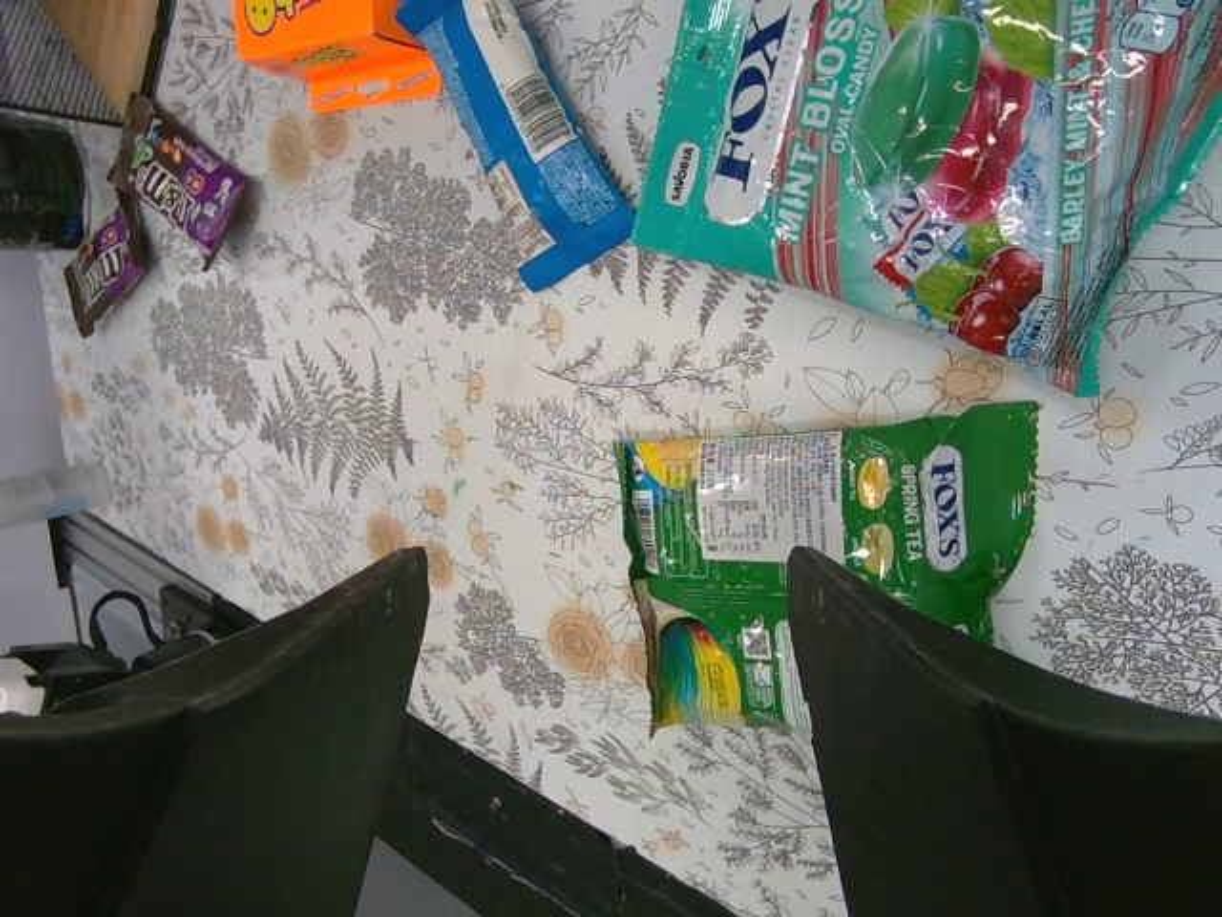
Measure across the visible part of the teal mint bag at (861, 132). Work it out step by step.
Real size ≈ 16.7 cm
Edges: (666, 88), (1171, 202)
Size in pixels = √((1171 − 666)² + (202 − 88)²) = 518 px
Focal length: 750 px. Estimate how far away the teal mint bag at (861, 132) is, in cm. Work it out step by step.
Distance = focal length × real size / size in pixels = 750 × 16.7 / 518 = 24.2 cm
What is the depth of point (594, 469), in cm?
35.8
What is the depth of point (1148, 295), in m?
0.225
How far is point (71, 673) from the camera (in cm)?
49.7
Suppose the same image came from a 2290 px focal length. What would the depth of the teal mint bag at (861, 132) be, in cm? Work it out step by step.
Distance = focal length × real size / size in pixels = 2290 × 16.7 / 518 = 73.8 cm
